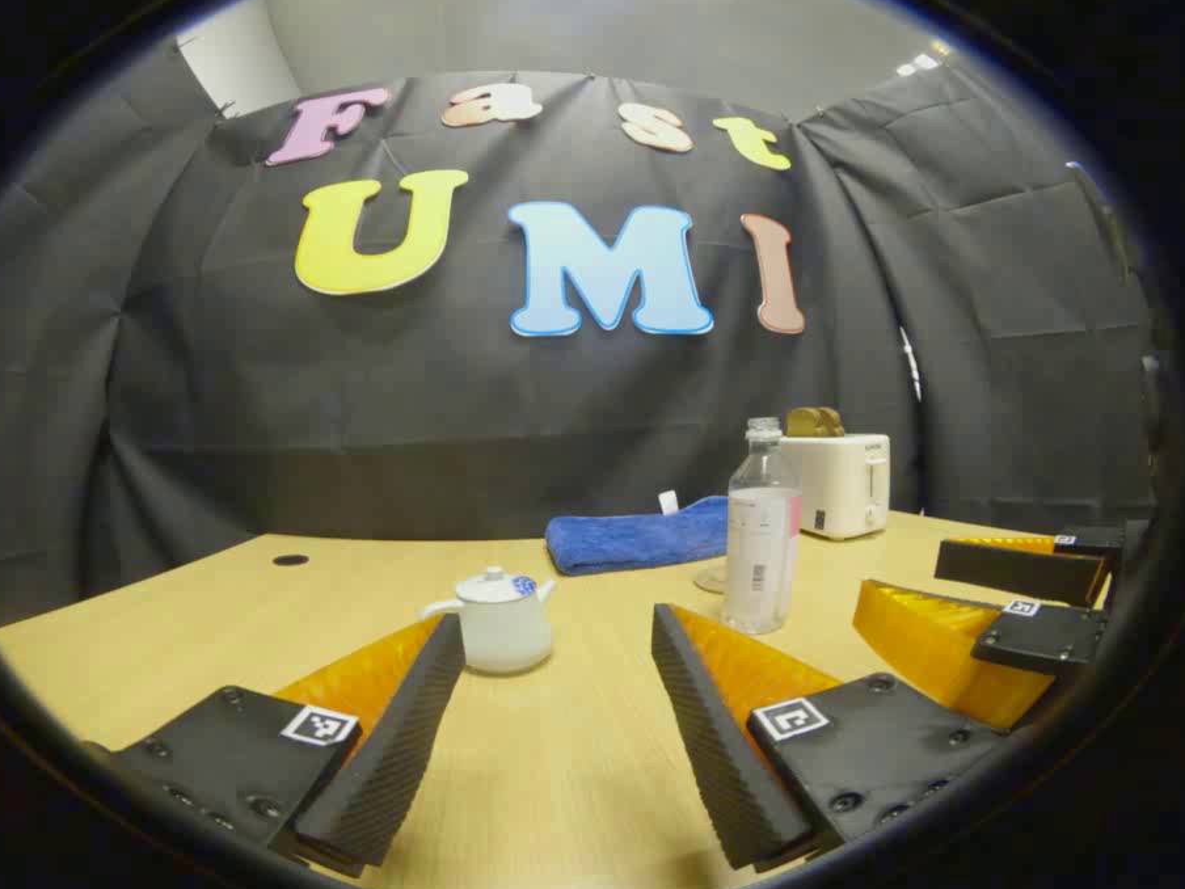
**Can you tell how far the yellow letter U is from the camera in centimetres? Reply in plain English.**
66.3 cm from the camera.

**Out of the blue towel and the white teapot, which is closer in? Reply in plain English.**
The white teapot is closer to the camera.

